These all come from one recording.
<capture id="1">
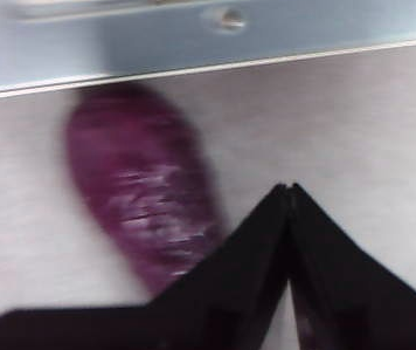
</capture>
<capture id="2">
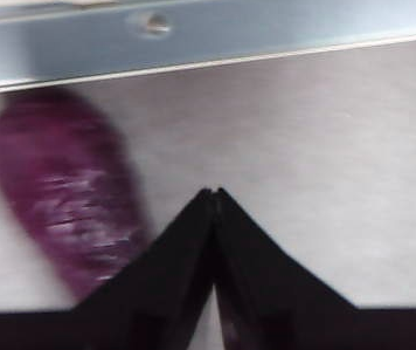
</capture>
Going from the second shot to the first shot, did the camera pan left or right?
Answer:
Left.
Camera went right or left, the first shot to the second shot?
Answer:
Right.
